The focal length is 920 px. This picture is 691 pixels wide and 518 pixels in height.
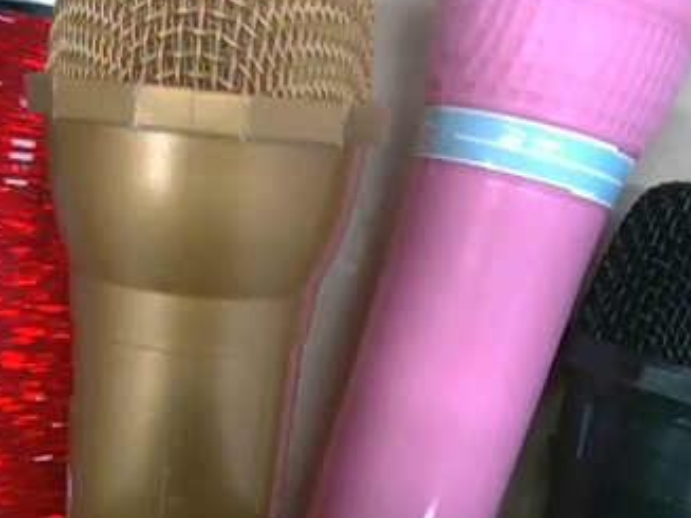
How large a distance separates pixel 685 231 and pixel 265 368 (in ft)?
0.27

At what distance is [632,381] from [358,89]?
0.251 feet

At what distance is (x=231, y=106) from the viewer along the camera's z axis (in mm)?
100

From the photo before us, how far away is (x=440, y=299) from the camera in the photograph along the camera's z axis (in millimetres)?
160

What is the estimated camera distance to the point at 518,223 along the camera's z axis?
15.7 cm

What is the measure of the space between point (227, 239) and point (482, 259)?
64 mm

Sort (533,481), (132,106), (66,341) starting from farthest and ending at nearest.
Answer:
1. (533,481)
2. (66,341)
3. (132,106)

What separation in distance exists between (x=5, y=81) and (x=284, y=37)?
6.6 centimetres

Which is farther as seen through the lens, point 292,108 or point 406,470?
point 406,470

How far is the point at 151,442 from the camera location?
11.2 centimetres

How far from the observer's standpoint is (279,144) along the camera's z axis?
0.342 feet

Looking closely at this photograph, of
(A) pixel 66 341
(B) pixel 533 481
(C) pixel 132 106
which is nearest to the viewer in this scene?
(C) pixel 132 106

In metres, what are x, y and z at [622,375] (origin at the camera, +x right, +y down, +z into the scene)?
(0.045, 0.020, 0.163)

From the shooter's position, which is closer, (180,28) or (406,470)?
(180,28)

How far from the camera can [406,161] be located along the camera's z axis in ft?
0.63

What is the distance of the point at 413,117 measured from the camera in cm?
19.3

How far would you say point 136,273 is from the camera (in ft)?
0.35

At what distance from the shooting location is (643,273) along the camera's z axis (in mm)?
166

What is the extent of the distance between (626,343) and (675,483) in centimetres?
2.4

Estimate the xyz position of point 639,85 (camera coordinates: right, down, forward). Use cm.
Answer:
(4.5, -2.7, 15.7)

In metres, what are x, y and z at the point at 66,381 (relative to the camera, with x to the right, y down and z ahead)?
(-0.049, 0.021, 0.154)
